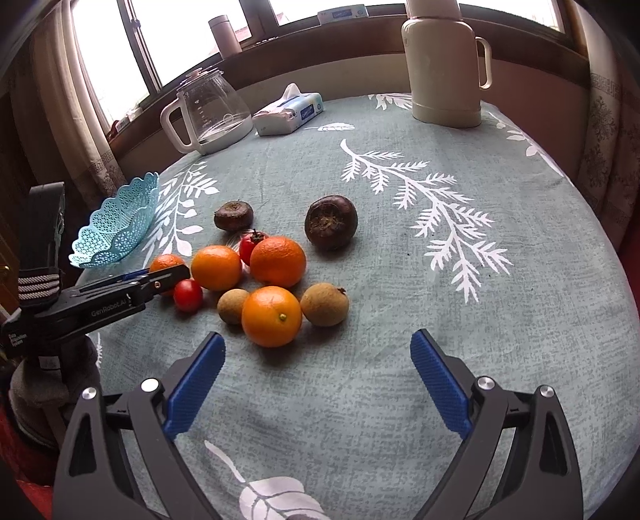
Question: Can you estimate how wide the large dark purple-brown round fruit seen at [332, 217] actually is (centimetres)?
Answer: ~4.0 cm.

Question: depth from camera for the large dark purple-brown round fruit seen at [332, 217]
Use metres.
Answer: ~0.183 m.

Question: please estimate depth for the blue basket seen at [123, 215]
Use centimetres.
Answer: ~36.5 cm.

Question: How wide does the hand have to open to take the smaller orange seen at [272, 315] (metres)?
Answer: ~0.035 m.

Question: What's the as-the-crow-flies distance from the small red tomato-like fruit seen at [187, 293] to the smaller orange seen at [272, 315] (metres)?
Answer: ~0.095 m.

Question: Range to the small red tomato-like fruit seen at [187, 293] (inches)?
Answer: ~7.1 in.

